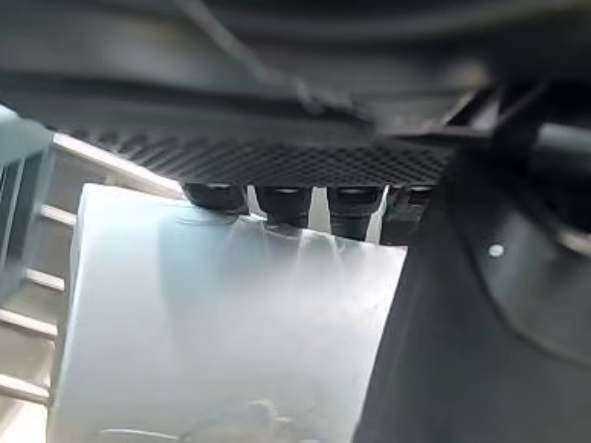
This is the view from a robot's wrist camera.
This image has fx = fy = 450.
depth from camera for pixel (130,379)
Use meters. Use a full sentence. In this image, the depth of pixel (130,379) is roughly 0.084 meters.
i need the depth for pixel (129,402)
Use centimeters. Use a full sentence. The depth of pixel (129,402) is 8.4 centimeters.
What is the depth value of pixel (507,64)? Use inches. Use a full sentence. The camera sees pixel (507,64) at a depth of 1.7 inches.
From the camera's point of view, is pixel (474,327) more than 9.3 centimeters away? No
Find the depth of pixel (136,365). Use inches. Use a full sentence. The distance from the camera to pixel (136,365) is 3.3 inches.
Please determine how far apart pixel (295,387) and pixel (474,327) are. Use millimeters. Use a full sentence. Measured point to point, pixel (295,387) and pixel (474,327) are 58 millimeters apart.
